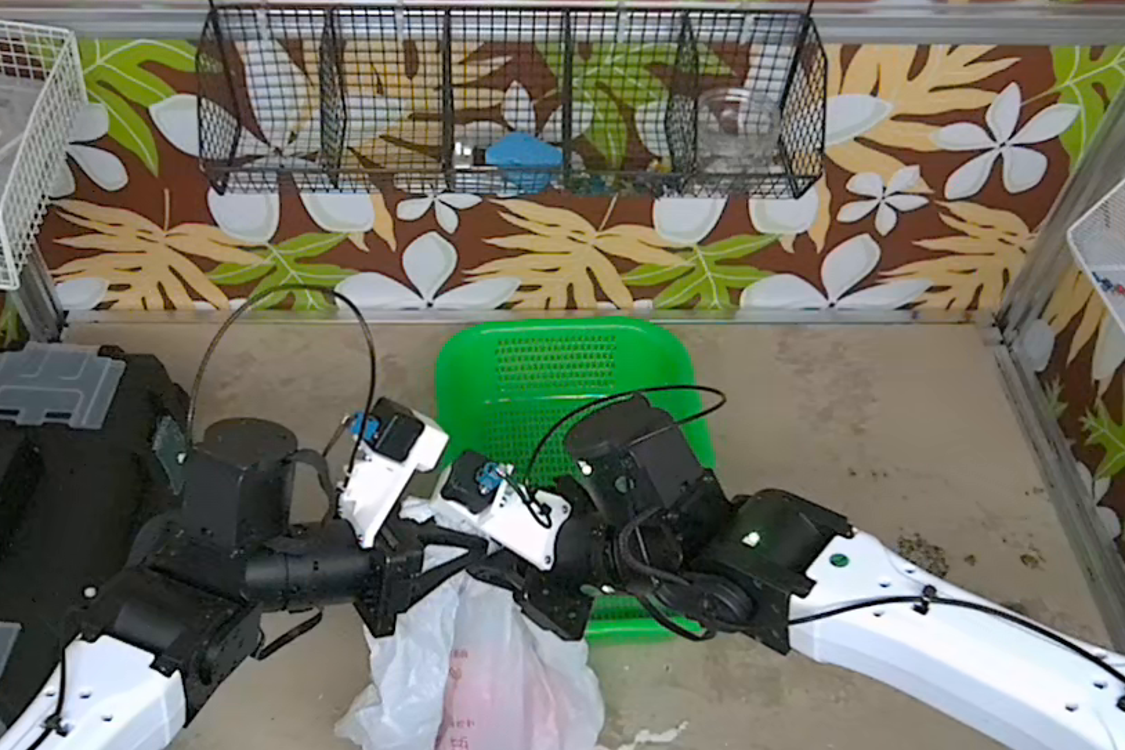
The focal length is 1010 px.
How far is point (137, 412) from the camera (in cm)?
92.2
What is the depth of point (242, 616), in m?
0.59
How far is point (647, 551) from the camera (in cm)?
60.1
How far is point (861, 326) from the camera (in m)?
1.25
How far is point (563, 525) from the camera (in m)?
0.69
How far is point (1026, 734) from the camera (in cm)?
48.0
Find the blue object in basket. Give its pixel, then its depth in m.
(525, 159), 0.966 m
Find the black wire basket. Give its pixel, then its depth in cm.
(415, 83), 99.9 cm
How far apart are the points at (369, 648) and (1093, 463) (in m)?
0.86
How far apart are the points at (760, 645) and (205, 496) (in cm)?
33.2
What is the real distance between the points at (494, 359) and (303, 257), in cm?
27.9
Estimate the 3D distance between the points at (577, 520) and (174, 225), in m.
0.71
